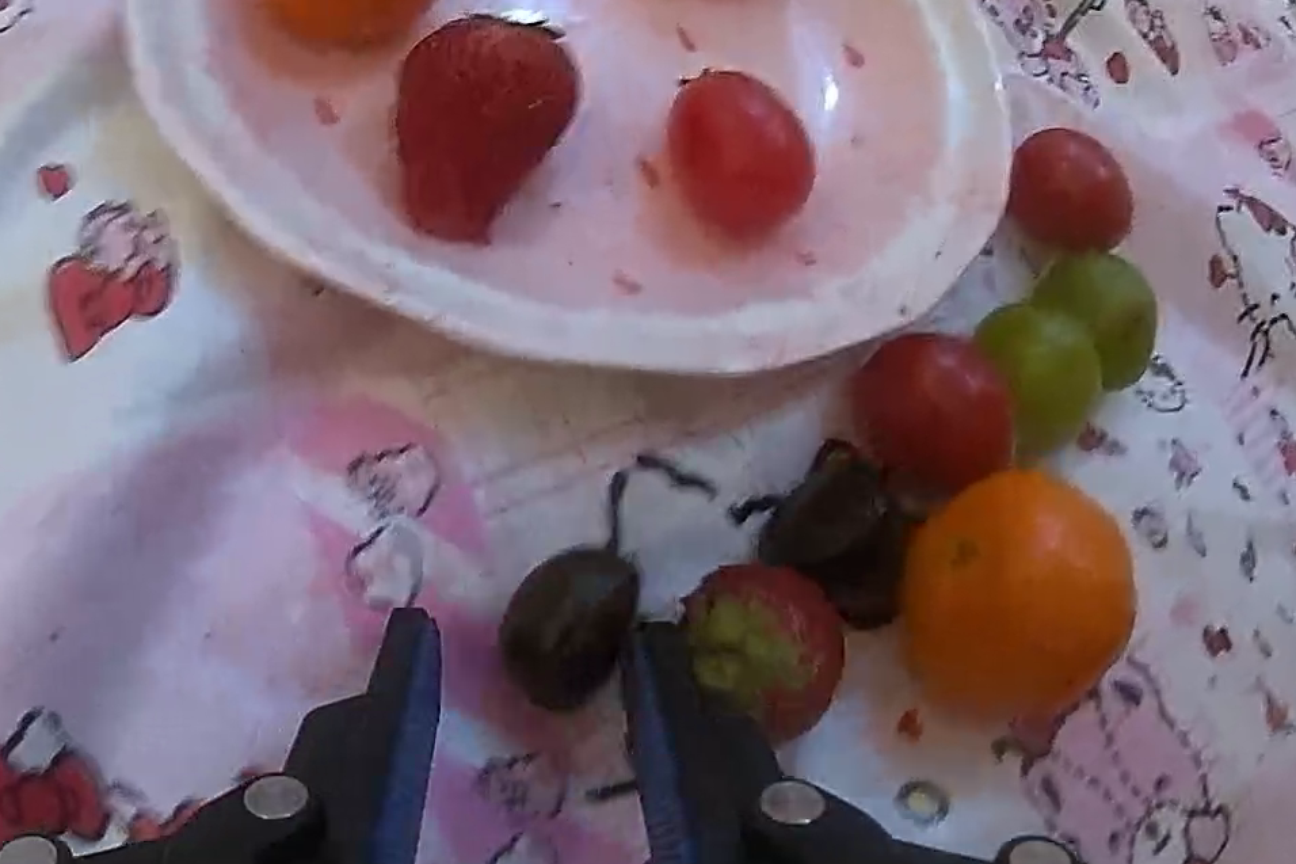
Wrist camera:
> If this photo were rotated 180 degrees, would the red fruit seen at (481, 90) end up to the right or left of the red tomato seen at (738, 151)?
Right
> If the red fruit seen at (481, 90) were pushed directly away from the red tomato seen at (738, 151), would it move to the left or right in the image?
Left
